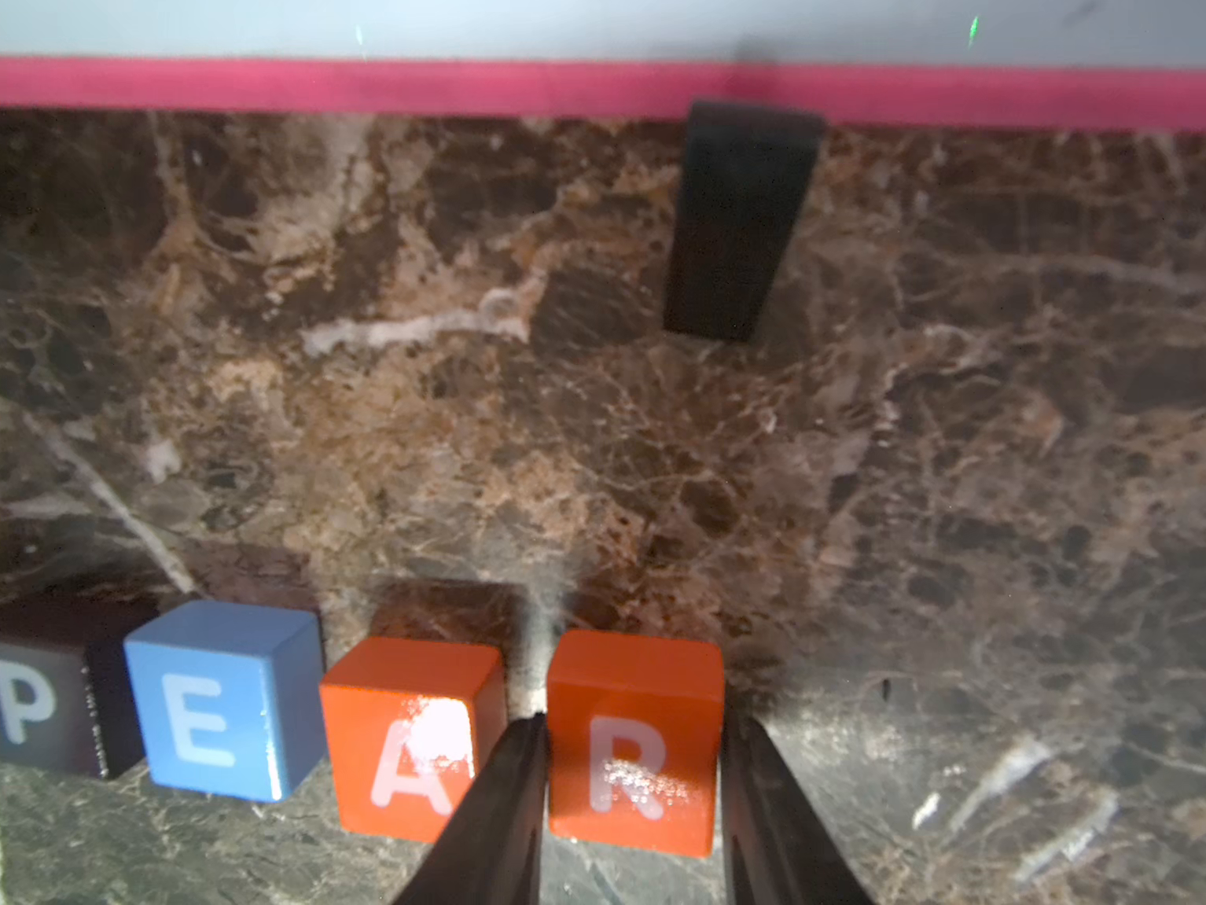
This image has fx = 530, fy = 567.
### open gripper how much for the block at [633, 690] in centimeters? Answer in a sentence.
It measures about 2.8 centimeters.

### how far away is the block at [633, 690] from the camera in this shot
(in centimeters) Tell me briefly.
About 8.7 centimeters.

